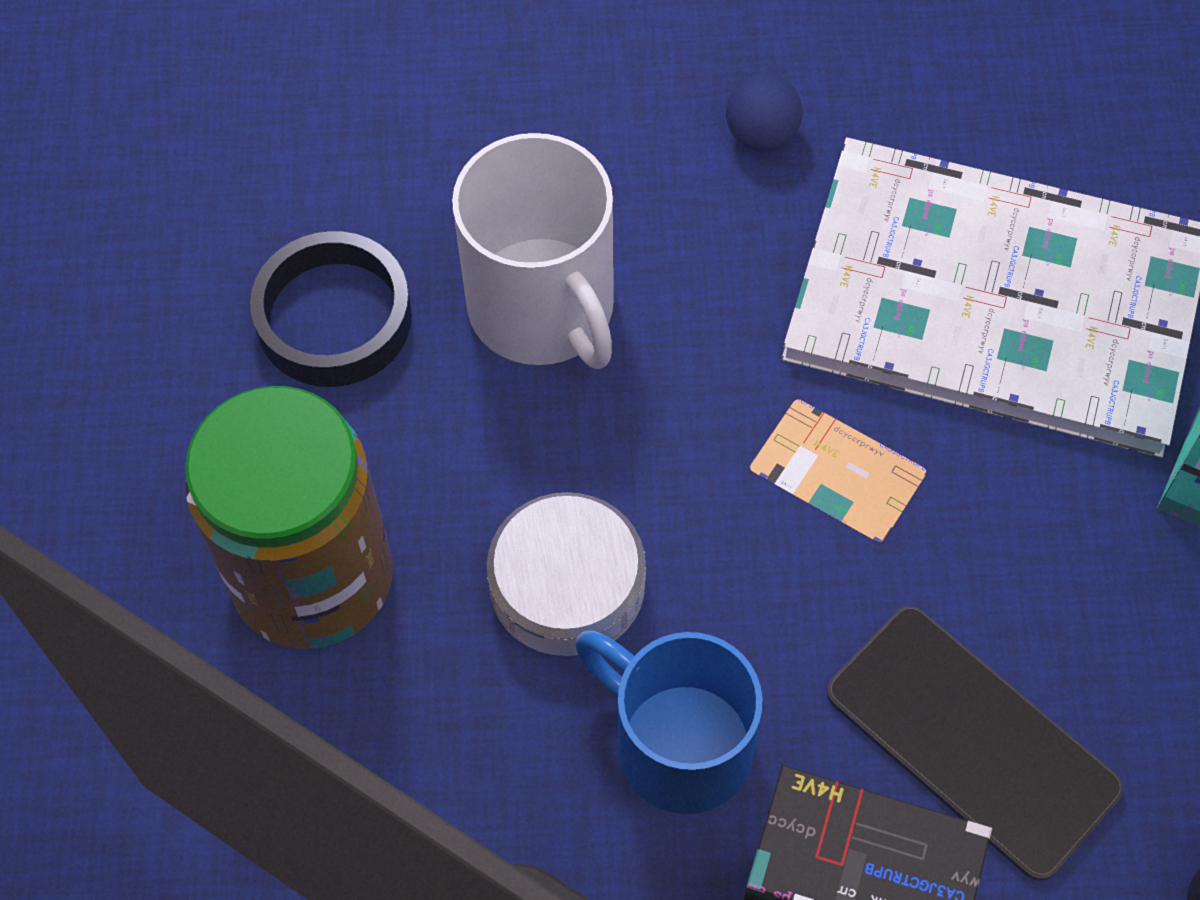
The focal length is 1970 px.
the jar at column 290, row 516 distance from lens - 944 millimetres
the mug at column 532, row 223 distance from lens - 1165 millimetres
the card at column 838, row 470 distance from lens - 1113 millimetres
